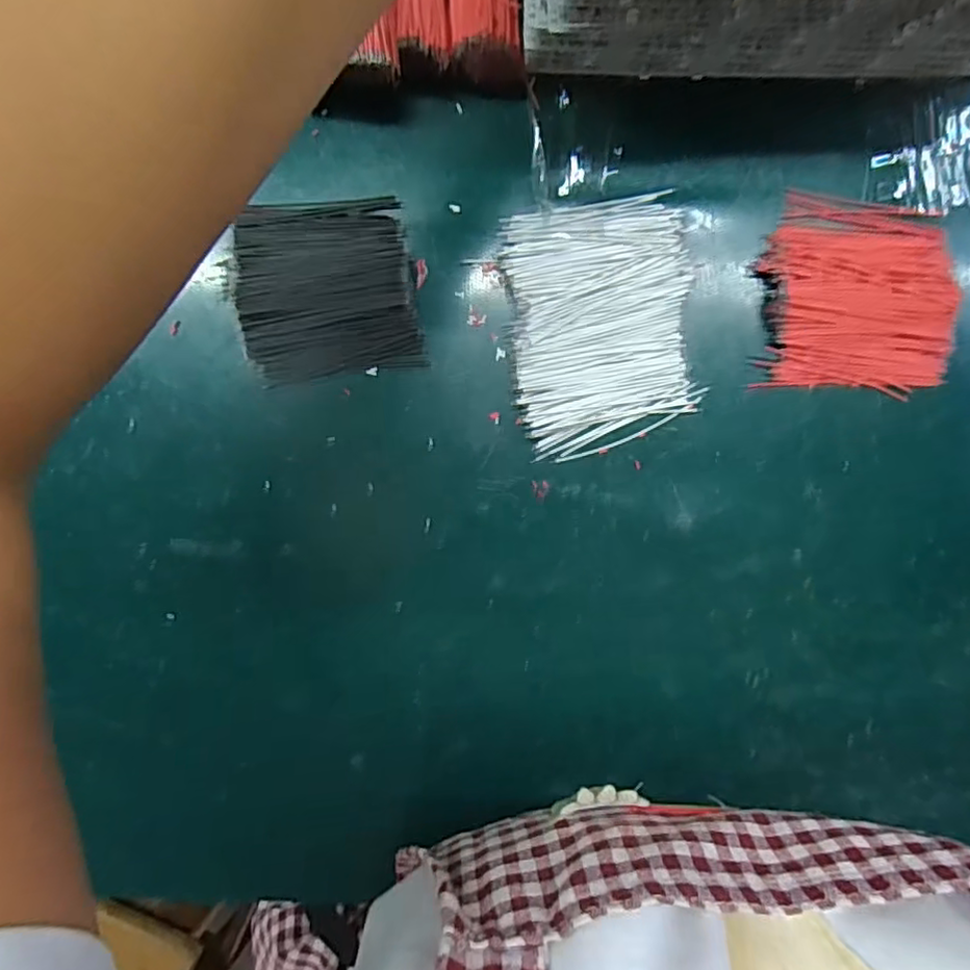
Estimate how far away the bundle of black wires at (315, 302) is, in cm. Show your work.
Edges: (229, 288), (415, 288)
True span ≈ 9.2 cm
Span in the image = 415 − 229 = 186 px
Focal length ≈ 650 px
Depth = focal length × true span / span in the image = 650 × 9.2 / 186 = 32.2 cm
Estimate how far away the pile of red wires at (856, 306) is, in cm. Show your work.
Edges: (762, 298), (961, 298)
True span ≈ 9.9 cm
Span in the image = 961 − 762 = 199 px
Depth = focal length × true span / span in the image = 650 × 9.9 / 199 = 32.3 cm
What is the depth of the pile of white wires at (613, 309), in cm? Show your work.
Edges: (588, 203), (619, 446)
True span ≈ 12.3 cm
Span in the image = √((619 − 588)² + (446 − 203)²) = 245 px
Depth = focal length × true span / span in the image = 650 × 12.3 / 245 = 32.6 cm
